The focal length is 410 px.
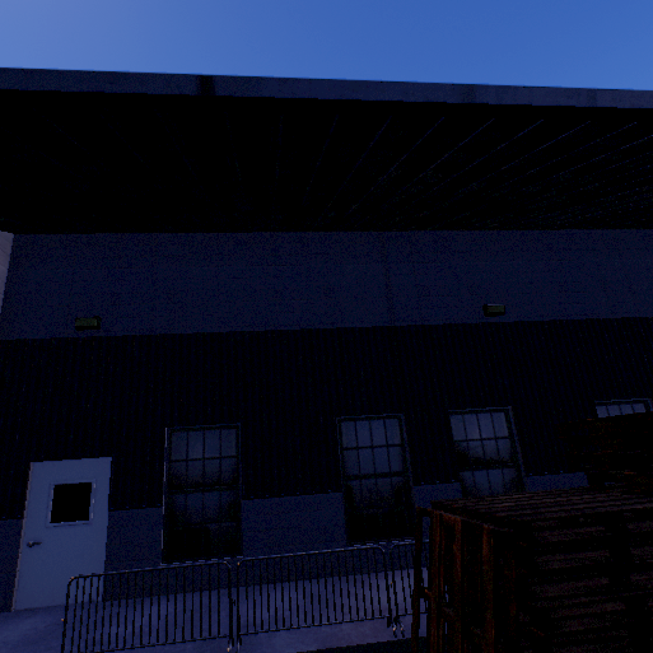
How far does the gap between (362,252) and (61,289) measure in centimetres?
688

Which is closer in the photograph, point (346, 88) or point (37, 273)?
point (346, 88)

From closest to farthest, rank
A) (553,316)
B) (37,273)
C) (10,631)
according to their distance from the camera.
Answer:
1. (10,631)
2. (37,273)
3. (553,316)

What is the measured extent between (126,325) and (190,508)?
4069 mm

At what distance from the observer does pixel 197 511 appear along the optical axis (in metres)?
7.90

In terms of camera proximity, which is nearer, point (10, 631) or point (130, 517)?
point (10, 631)

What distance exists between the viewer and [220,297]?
30.2 feet

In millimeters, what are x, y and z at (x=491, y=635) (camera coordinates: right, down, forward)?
(1337, 2511, 3309)

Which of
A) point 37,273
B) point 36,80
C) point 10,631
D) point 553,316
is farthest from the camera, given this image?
point 553,316

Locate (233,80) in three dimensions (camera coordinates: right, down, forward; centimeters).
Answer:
(-77, -201, 335)

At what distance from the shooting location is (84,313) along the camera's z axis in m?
8.70

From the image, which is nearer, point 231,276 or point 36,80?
point 36,80

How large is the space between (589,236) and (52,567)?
14317 millimetres

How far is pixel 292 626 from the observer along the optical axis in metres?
5.03

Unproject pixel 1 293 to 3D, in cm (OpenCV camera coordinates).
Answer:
(-698, -70, 854)

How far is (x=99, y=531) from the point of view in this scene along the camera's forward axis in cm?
752

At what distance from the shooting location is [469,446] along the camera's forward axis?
355 inches

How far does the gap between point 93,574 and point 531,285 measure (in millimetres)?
10500

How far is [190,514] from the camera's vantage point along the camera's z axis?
7.87 metres

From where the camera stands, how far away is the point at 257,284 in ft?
30.9

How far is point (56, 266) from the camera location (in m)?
8.95

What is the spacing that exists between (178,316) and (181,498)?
3789 millimetres

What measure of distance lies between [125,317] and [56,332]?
4.62 ft
